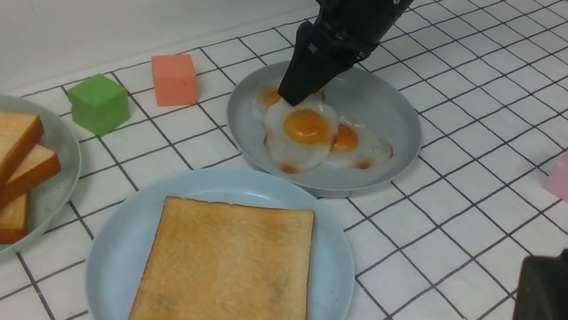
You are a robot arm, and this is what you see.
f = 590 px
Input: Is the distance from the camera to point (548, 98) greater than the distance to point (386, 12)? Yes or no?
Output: Yes
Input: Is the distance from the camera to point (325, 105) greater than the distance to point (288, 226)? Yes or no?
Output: Yes
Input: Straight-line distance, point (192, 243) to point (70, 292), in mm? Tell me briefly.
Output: The 3D distance between point (192, 243) and point (70, 292) comes to 89mm.
